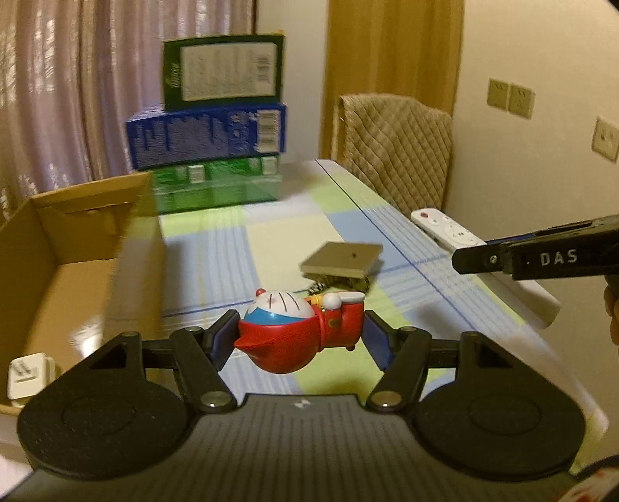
The distance from the camera to the checked tablecloth at column 230, row 246 is 17.0 inches.
Depth comparison of the open cardboard box at column 80, row 246 and the white remote at column 449, row 230: the farther is the open cardboard box.
The camera sees the chair at column 394, row 152 at a depth of 30.5 inches.
Measured point to point, the open cardboard box at column 80, row 246 and the white remote at column 449, row 230 are 19.0 inches apart.
In the real scene, the checked tablecloth at column 230, row 246 and the flat tan block at column 342, row 258 are separated by 6.8 inches, point to point.
The estimated depth of the point at column 233, row 287 from the camera is 14.3 inches.
